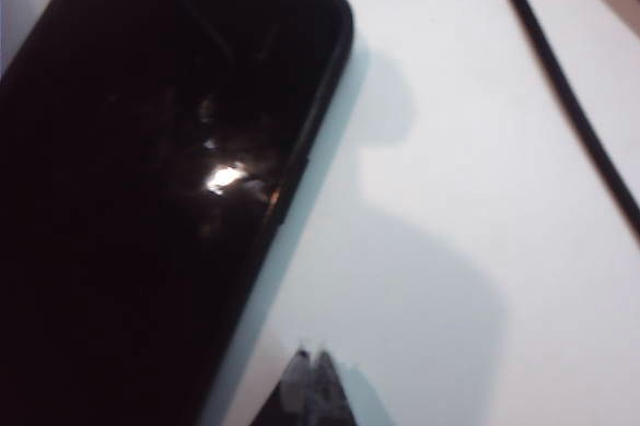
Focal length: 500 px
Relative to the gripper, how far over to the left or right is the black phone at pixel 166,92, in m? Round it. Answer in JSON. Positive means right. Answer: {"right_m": -0.04}
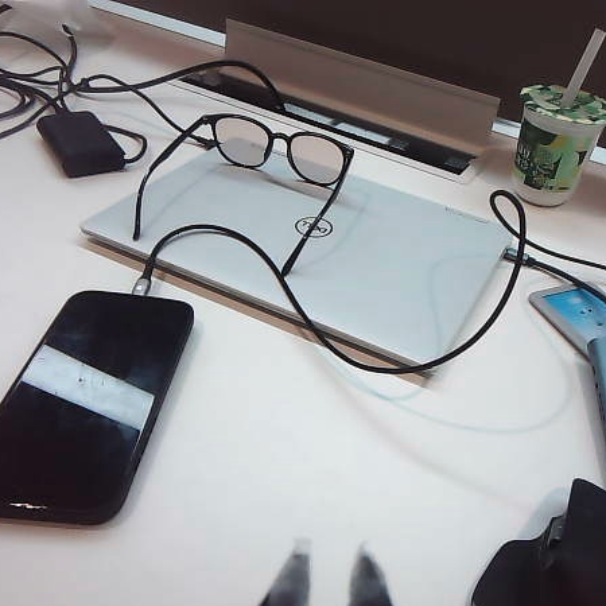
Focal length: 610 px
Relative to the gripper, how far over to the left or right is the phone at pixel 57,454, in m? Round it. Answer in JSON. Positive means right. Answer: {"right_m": -0.16}
